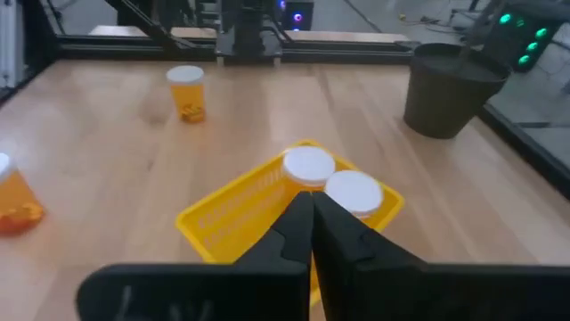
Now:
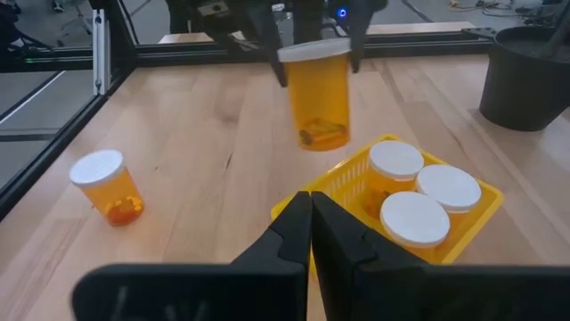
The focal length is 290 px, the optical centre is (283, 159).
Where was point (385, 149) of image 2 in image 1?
[299, 154]
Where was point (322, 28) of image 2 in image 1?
[262, 31]
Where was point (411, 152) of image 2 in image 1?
[323, 157]
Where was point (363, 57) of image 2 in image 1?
[302, 62]
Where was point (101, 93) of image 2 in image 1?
[10, 85]
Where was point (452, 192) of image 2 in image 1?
[357, 197]
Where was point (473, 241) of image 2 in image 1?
hidden
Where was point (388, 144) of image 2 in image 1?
[304, 149]
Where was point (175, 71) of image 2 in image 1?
[103, 66]
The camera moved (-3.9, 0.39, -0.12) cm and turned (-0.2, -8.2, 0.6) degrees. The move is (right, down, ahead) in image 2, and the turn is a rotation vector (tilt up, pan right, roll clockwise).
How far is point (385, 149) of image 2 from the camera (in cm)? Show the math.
In image 1: (299, 154)
Lens distortion: small
Corrected for the turn = (299, 154) rotated by (0.2, 8.2, -0.6) degrees = (341, 152)
Disparity in x = 341 − 385 = -44 px
Pixels from centre = 341 − 283 = 58 px
Depth = (focal length × move right − pixels from centre × move ahead) ÷ disparity = (290 × (-3.9) − 58 × (-0.12)) ÷ (-44) = (-1131 − (-6.96)) ÷ (-44) = -1124.04 ÷ (-44) = 25.5 cm
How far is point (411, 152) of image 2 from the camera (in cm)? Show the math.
In image 1: (323, 157)
Lens distortion: small
Corrected for the turn = (323, 157) rotated by (0.2, 8.2, -0.6) degrees = (366, 155)
Disparity in x = 366 − 411 = -45 px
Pixels from centre = 366 − 283 = 83 px
Depth = (focal length × move right − pixels from centre × move ahead) ÷ disparity = (290 × (-3.9) − 83 × (-0.12)) ÷ (-45) = (-1131 − (-9.96)) ÷ (-45) = -1121.04 ÷ (-45) = 24.9 cm
